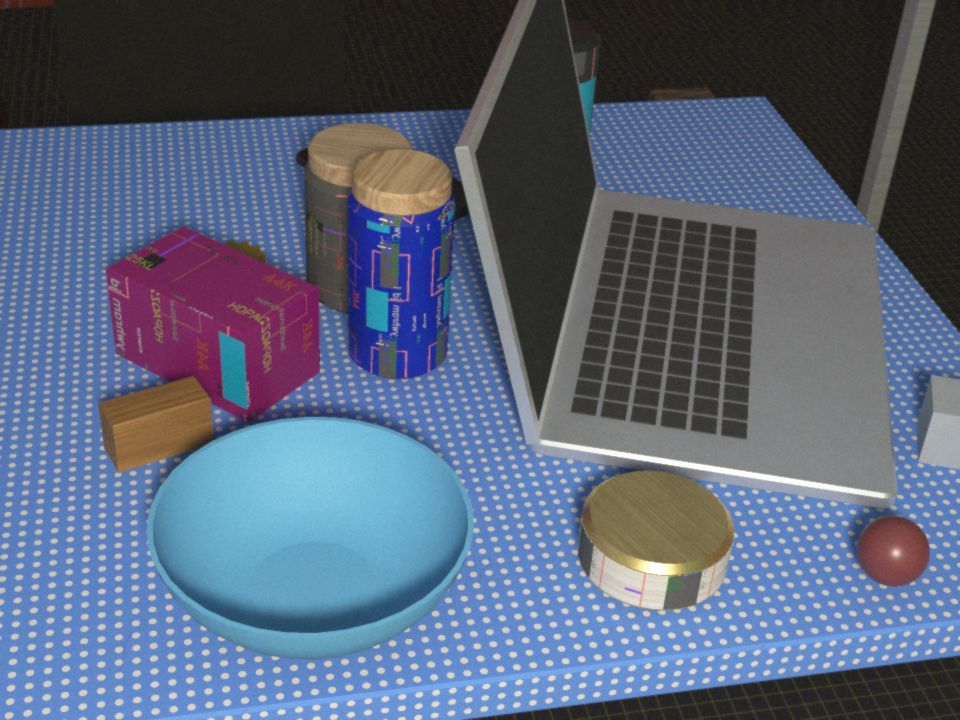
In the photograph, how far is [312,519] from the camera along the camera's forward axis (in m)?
0.81

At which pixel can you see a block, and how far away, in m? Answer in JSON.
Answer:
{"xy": [156, 423], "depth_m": 0.841}

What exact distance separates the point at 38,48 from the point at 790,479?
3.00 meters

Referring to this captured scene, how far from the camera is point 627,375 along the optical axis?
0.93 m

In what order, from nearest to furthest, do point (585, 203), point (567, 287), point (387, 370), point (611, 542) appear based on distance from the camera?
point (611, 542) → point (387, 370) → point (567, 287) → point (585, 203)

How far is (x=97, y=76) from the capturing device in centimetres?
185.8

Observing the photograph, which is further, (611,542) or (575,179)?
(575,179)

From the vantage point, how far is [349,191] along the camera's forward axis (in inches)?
36.86

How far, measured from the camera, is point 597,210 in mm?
1110

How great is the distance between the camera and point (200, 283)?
89.5 centimetres

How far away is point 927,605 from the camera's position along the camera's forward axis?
794 millimetres

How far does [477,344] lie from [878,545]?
314 mm

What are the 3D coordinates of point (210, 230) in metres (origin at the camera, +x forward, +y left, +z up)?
(1.078, 0.204, 0.098)

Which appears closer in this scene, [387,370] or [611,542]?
[611,542]

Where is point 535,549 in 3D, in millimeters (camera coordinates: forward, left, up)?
(814, -32, -108)

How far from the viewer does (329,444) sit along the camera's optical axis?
2.685ft

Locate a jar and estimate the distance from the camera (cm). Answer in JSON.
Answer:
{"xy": [399, 263], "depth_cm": 87.8}

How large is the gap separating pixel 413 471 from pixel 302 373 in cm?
15.1

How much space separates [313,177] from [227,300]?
0.12 m
